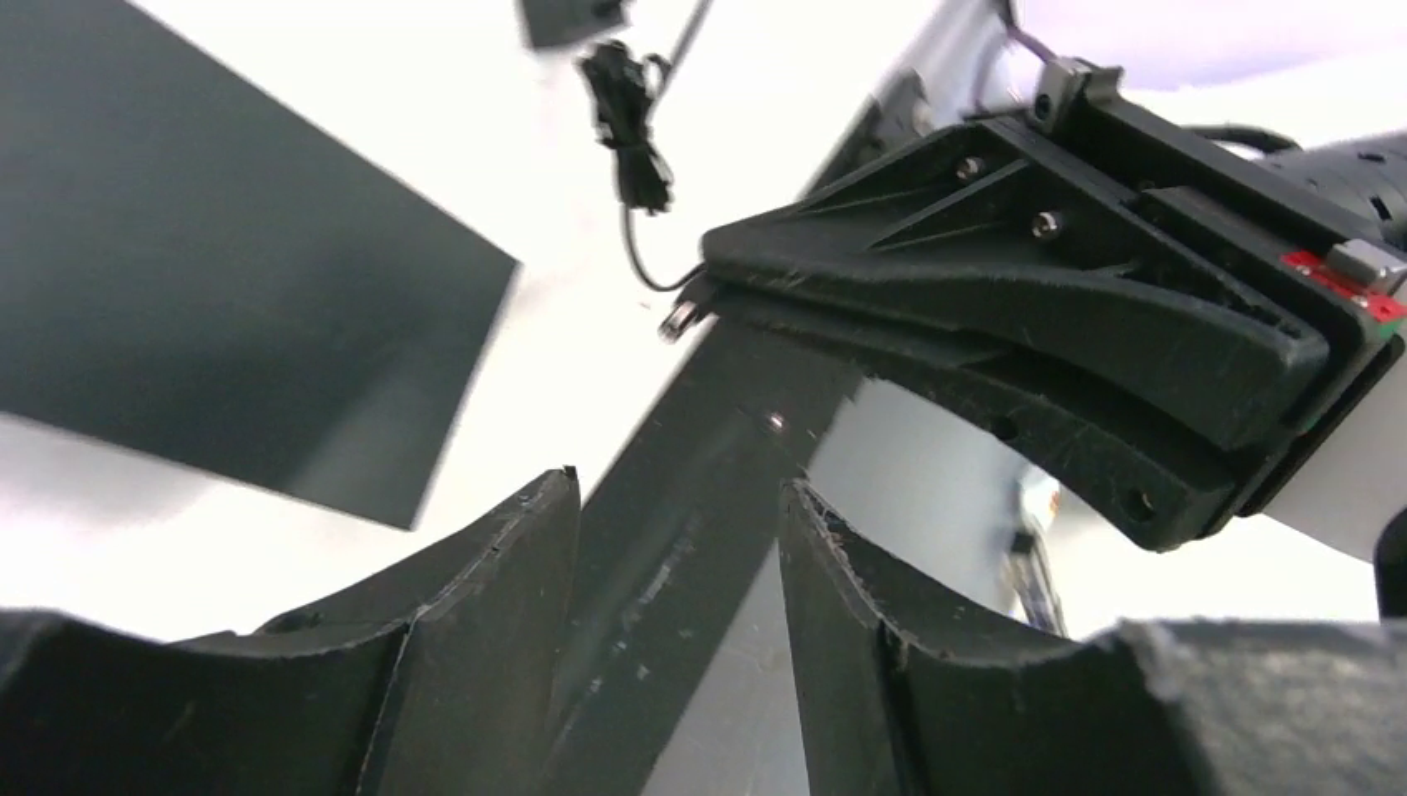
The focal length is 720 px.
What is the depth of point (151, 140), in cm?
17.1
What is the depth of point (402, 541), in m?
0.255
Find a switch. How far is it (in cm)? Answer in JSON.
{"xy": [214, 282], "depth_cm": 18.3}
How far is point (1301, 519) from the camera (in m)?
0.141
